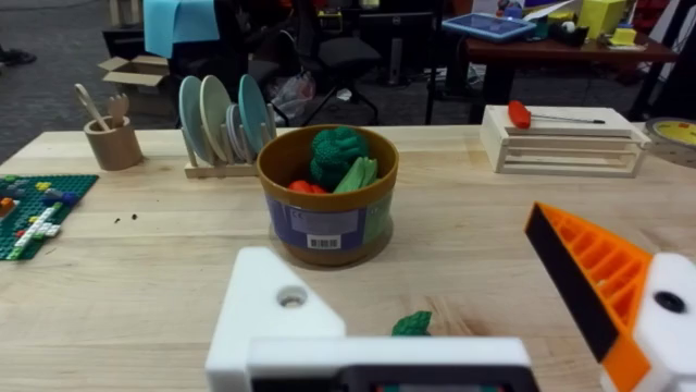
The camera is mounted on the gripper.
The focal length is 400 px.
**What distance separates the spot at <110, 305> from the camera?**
370 millimeters

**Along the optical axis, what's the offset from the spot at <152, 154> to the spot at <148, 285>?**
-215 millimeters

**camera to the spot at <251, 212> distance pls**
481 millimeters

